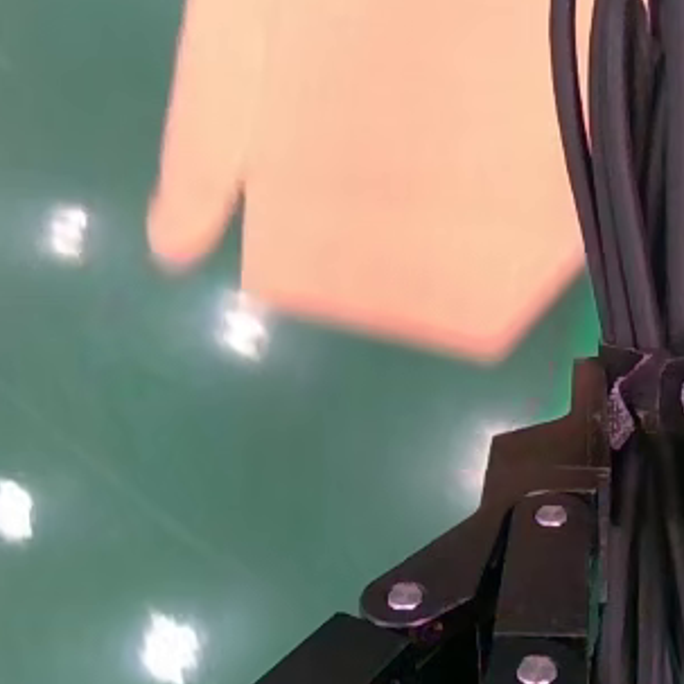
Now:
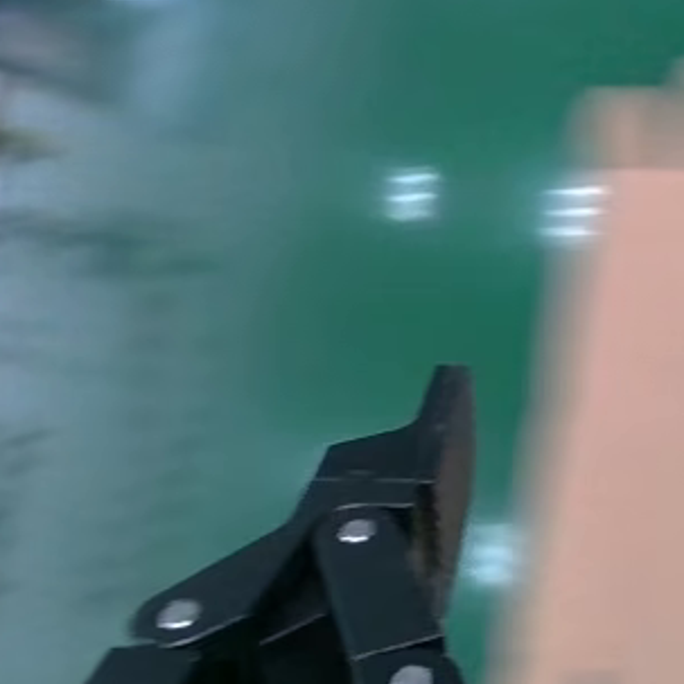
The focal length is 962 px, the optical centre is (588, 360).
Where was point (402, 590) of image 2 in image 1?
on the gripper
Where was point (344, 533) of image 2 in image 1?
on the gripper
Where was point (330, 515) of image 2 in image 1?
on the gripper
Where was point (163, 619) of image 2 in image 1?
on the gripper
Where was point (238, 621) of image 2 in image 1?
on the gripper
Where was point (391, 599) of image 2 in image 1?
on the gripper
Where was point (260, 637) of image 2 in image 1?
on the gripper
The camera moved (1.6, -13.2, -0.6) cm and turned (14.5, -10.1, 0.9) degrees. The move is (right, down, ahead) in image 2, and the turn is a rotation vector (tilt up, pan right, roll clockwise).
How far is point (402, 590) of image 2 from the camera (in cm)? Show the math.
In image 1: it moves with the camera, so can't triangulate
Depth by eye ≈ 10.4 cm
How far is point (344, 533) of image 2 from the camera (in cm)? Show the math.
In image 1: it moves with the camera, so can't triangulate
Depth by eye ≈ 11.4 cm
